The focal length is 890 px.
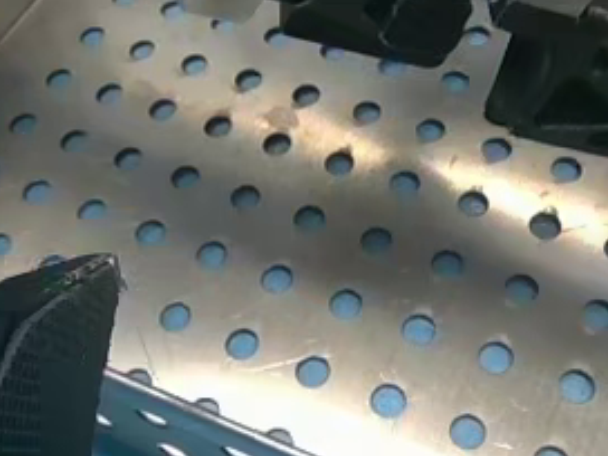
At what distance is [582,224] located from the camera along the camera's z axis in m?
0.186

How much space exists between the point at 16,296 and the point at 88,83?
144mm

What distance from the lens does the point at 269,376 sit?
0.574 feet

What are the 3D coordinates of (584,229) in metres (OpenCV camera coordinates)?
(0.059, 0.000, 0.186)

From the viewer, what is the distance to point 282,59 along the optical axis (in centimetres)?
21.7

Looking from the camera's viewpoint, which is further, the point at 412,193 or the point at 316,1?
the point at 412,193

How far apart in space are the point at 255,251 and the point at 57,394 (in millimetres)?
106

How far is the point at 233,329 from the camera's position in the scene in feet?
0.593

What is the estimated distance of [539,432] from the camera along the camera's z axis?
16.5cm

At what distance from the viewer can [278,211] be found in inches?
7.65

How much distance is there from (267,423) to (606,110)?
85mm

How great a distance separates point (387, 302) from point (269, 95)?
62mm

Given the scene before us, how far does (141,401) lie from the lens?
0.139m

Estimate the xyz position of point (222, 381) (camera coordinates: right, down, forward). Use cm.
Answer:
(-1.6, 3.0, 17.5)

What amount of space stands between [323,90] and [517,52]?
0.296ft

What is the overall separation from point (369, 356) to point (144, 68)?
0.310ft

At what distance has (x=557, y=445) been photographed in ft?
0.537

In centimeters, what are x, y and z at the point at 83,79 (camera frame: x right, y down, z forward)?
(-5.5, -3.7, 21.9)

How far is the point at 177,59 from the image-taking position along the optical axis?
220 mm
